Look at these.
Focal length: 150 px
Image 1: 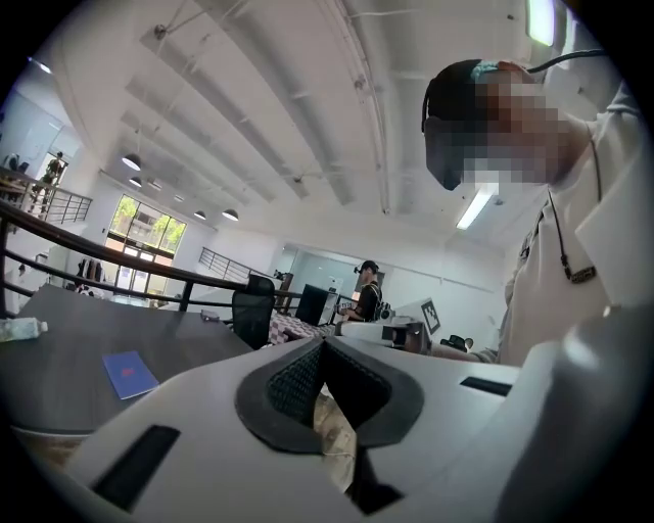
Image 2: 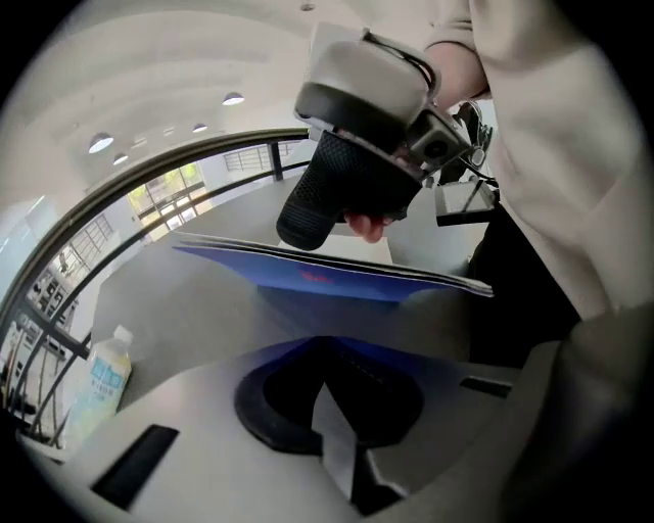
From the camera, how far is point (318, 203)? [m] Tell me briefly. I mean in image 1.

4.00 m or so.

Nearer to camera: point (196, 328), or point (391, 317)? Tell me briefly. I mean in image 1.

Point (391, 317), by the look of it.

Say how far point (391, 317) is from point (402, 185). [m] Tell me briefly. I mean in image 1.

I'd say 2.85 m.

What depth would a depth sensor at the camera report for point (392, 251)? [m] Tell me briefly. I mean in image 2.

Roughly 0.27 m from the viewpoint.

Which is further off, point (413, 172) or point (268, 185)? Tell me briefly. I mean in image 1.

Farther: point (268, 185)

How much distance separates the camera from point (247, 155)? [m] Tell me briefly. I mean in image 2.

4.26 m or so.

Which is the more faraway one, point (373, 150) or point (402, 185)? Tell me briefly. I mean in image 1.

Point (402, 185) is more distant.

